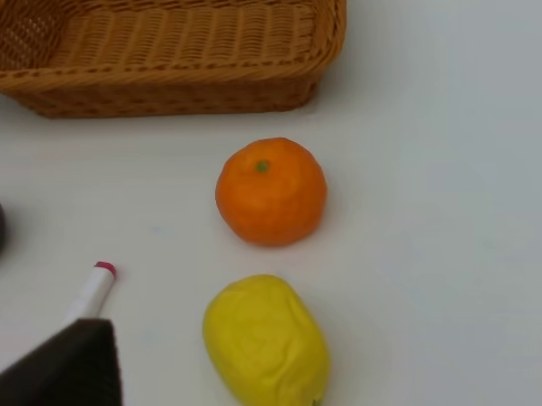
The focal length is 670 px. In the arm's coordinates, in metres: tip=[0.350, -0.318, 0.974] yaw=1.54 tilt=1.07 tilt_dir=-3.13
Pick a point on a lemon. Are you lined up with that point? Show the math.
Lemon: at (267, 347)
Where the gripper would land if it went straight down: below the picture
Error right in the picture ≈ -0.064 m
Error up in the picture ≈ 0.099 m
Picture right, in the arm's axes = (cos(yaw), sin(yaw)) = (cos(1.54), sin(1.54)) = (0.031, 1.000)
Picture up, in the arm's axes = (-sin(yaw), cos(yaw)) = (-1.000, 0.031)
Move = error right × picture right + error up × picture up = -0.064 × (0.031, 1.000) + 0.099 × (-1.000, 0.031) = (-0.101, -0.061) m
Target = tip + move = (0.350, -0.318) + (-0.101, -0.061) = (0.249, -0.379) m
Distance to move = √((-0.101)² + (-0.061)²) = 0.118 m
Lined up (within 0.02 m)? 0.118 ≥ 0.02, so no
